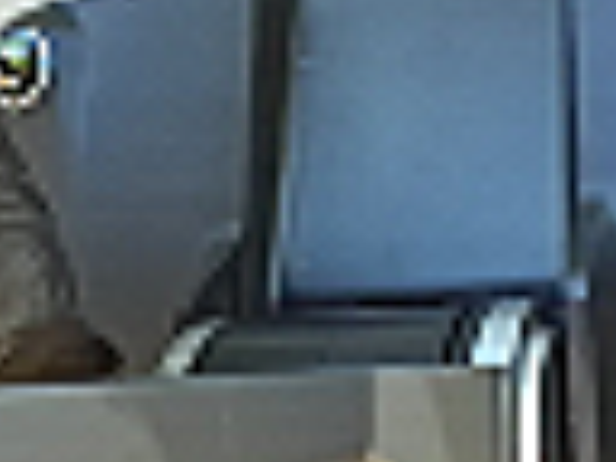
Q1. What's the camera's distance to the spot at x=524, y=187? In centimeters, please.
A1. 46.6 centimeters

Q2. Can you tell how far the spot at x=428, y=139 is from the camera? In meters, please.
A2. 0.514 meters

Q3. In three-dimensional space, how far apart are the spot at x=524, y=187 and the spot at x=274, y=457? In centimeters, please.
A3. 28.6 centimeters

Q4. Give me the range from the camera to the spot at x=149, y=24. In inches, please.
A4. 23.4 inches

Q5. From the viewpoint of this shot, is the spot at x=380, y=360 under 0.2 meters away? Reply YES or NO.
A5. NO

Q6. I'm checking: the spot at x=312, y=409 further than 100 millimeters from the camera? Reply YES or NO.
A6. YES

